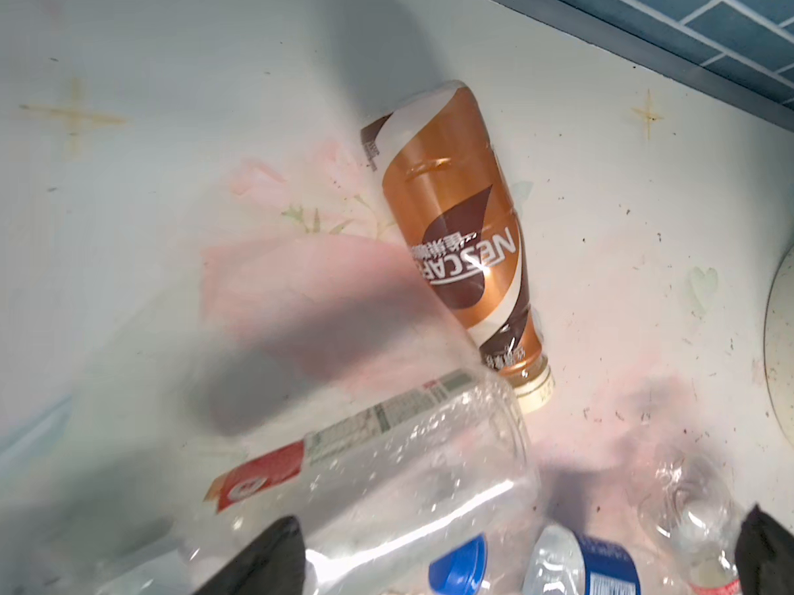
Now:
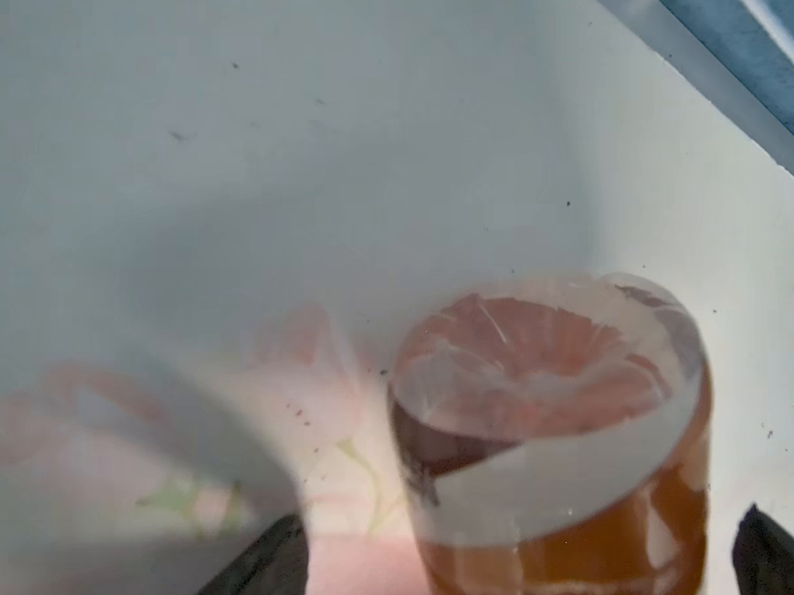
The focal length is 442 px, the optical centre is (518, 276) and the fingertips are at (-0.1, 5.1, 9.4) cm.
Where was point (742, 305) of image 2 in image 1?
[583, 131]
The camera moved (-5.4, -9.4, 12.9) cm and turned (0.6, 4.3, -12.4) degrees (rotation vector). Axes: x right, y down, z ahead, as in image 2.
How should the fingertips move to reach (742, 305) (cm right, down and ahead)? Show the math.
In image 1: (583, 131)
Lens distortion: small
Corrected for the turn = (583, 131) rotated by (-0.6, -4.3, 12.4) degrees = (578, 151)
Shift in x = 578 - 742 = -164 px
Pixels from centre = 578 - 518 = 60 px
Depth = (focal length * move right - pixels from centre * move ahead) / shift = (442 * (-5.4) - 60 * 12.9) / (-164) = (-2386.8 - 774) / (-164) = -3160.8 / (-164) = 19.3 cm
Right of the camera = (x - centre x) * depth / focal length = (742 - 518) * 19.3 / 442 = 9.8 cm
Down from the camera = (y - centre y) * depth / focal length = (305 - 276) * 19.3 / 442 = 1.3 cm
From the fingertips = (right, down, depth) - fingertips = (9.8, 1.3, 19.3) - (-0.1, 5.1, 9.4) = (9.9, -3.8, 9.9) cm
Is that point where the fingertips would close? no
